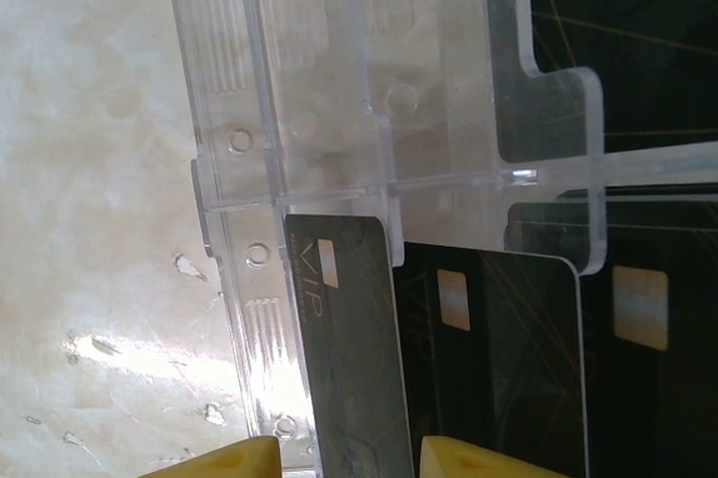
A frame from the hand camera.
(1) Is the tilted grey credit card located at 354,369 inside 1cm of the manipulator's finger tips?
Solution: No.
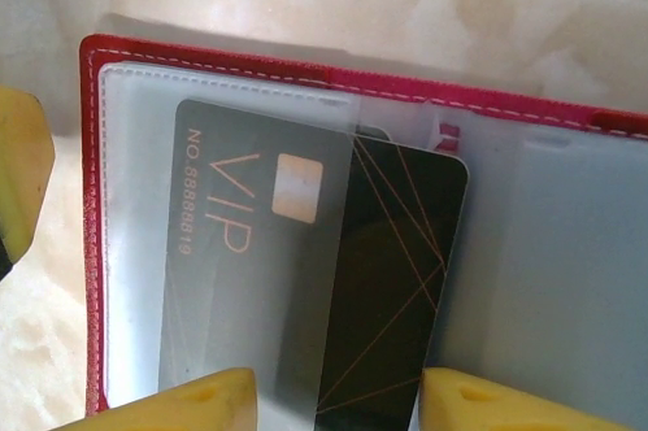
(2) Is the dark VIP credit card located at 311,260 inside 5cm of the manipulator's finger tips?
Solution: Yes.
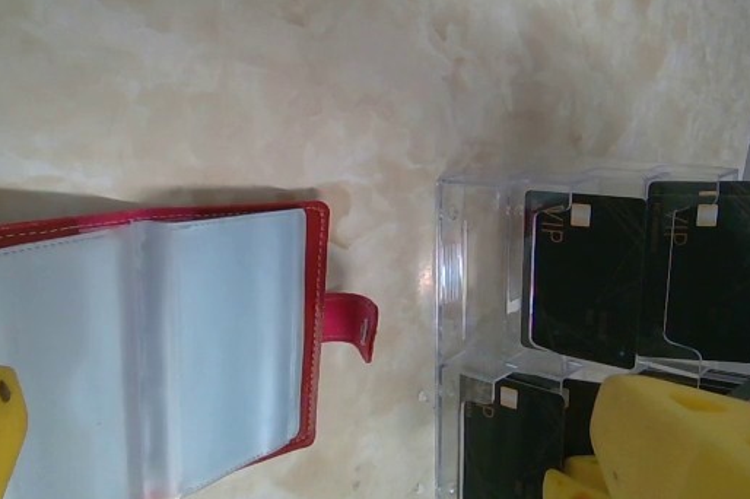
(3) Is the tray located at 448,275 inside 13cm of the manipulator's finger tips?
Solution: No.
